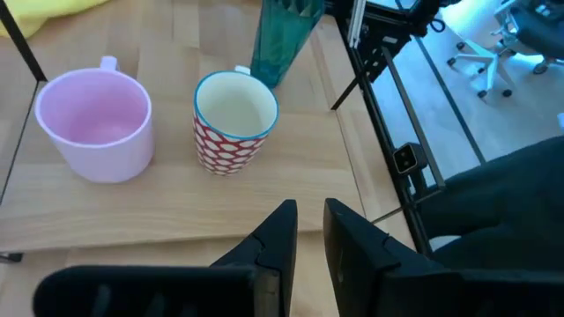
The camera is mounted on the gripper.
Input: Tell me whether the tall teal cup has to head closer to the camera or farther from the camera to reach the white handle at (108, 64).
Output: closer
Input: When the white handle is moved to the tall teal cup, does it go right or left in the photo?
Output: right
Input: The tall teal cup is fixed in place; which horizontal direction should the pink mug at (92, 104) be shifted to reach it?
Output: right
